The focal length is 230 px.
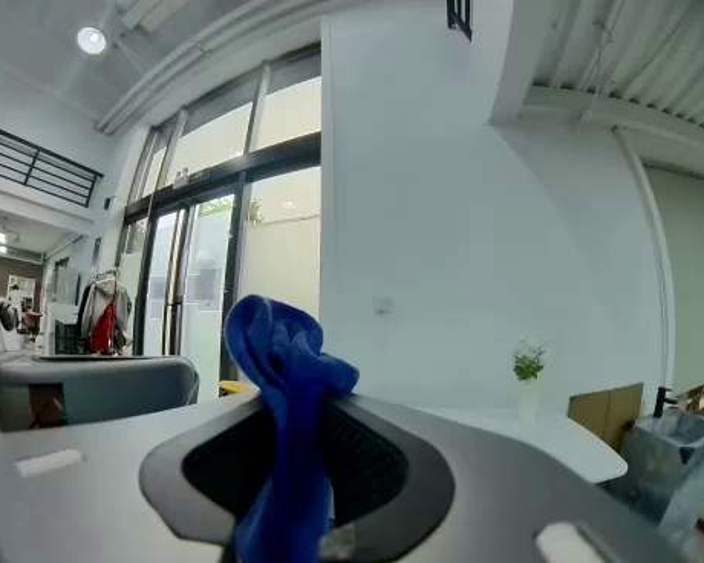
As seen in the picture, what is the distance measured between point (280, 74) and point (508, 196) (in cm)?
314.3

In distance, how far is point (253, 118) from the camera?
219.6 cm

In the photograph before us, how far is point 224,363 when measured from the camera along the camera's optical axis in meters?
1.74

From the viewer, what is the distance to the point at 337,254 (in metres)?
1.41

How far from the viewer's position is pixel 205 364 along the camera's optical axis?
5.959 feet

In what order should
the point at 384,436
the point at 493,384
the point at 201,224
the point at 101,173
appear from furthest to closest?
1. the point at 101,173
2. the point at 201,224
3. the point at 493,384
4. the point at 384,436

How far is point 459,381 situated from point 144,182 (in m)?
4.68

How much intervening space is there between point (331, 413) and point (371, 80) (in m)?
2.31

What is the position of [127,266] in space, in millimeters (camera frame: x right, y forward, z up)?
(-3206, 2378, 199)

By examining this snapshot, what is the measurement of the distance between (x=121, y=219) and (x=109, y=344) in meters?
2.25

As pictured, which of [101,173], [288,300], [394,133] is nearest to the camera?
[394,133]

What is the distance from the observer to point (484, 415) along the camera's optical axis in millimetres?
918

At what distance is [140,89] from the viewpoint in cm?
216.2

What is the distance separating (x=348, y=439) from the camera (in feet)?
0.27

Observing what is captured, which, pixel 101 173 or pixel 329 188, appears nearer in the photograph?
pixel 329 188

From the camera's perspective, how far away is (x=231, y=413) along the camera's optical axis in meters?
0.07

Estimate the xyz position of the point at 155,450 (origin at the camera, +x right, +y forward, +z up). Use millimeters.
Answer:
(-50, 40, -47)

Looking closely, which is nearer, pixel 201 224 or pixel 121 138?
pixel 201 224

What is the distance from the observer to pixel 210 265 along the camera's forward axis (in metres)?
2.01

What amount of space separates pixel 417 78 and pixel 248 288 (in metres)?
2.27

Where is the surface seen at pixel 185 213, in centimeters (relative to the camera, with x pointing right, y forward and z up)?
(-196.1, 225.2, 83.2)

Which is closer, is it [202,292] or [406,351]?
[406,351]

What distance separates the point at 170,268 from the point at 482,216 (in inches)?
114.51
